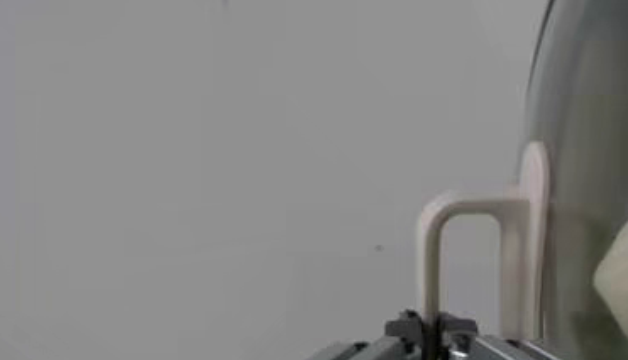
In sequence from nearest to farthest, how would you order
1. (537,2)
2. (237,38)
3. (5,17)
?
(537,2), (237,38), (5,17)

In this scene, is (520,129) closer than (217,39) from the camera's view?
Yes

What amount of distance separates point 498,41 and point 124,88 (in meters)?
0.345

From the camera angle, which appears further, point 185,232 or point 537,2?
point 185,232

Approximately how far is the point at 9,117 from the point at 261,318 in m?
0.302

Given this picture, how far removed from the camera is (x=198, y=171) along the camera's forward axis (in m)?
0.540

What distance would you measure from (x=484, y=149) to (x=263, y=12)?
0.772 ft

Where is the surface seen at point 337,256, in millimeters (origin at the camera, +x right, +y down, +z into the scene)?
(24, 72, 527)

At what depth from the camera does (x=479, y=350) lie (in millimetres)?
195

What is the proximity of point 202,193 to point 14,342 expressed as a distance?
247mm

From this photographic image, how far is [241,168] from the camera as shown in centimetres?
53.3

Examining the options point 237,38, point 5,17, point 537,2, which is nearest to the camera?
point 537,2

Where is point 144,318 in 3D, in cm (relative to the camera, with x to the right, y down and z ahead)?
(-16.2, 13.5, 56.7)

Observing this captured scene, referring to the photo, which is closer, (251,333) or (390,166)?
(390,166)

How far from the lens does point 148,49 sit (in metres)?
0.538

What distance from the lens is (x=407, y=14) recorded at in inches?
19.48

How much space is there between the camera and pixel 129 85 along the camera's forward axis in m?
0.545

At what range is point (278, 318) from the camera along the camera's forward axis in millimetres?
543

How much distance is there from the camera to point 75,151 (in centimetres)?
56.1

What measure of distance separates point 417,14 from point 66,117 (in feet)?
1.113

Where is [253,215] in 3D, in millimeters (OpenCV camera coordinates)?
(-55, 34, 536)

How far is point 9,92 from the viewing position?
1.859 feet

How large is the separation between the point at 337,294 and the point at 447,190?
5.69 inches
